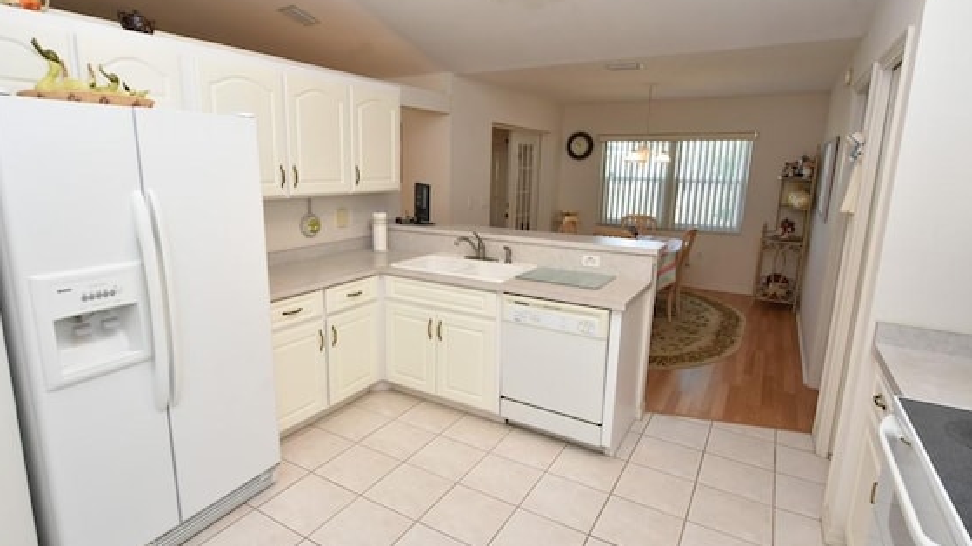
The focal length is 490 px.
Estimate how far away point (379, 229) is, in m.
3.674
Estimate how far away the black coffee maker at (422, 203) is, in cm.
381.6
